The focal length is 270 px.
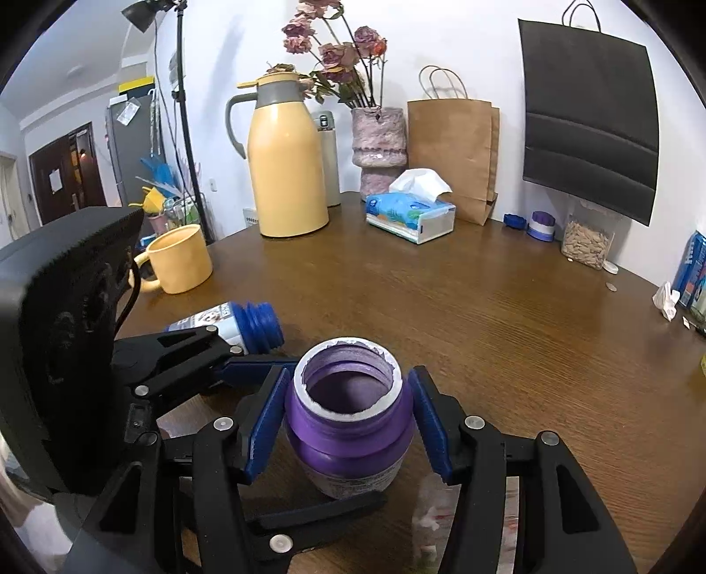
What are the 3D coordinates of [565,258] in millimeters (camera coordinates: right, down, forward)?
(403, -78, 383)

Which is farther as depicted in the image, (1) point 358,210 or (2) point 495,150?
(1) point 358,210

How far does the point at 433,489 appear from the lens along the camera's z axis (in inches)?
5.44

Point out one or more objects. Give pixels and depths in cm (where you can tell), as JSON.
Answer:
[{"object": "vase", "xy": [380, 146], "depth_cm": 53.4}, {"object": "seed jar", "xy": [587, 243]}, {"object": "uncapped blue bottle", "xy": [247, 322], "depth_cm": 20.5}, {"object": "paper bag", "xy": [455, 155], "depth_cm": 47.8}, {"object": "tissue box", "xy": [411, 217], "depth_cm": 40.9}, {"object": "purple jar", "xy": [349, 433], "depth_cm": 9.1}]

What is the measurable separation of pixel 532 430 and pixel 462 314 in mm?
151

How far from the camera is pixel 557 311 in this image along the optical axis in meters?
0.268

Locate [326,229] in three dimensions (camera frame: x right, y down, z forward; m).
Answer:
(-0.044, -0.133, 0.505)

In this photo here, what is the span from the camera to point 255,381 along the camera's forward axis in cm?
14.3

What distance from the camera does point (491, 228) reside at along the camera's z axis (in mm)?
488

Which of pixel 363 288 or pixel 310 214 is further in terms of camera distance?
pixel 310 214

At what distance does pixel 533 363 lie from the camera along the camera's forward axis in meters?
0.213

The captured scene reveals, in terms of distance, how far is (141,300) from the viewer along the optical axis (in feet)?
1.157

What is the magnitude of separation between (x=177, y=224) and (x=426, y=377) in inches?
77.76

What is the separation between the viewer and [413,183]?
44.2 cm

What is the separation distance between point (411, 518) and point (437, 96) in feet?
2.334

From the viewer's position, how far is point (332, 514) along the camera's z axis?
7.5 cm

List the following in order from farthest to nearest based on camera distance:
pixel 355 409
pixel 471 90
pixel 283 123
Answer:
pixel 471 90, pixel 283 123, pixel 355 409

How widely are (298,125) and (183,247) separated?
0.903 ft
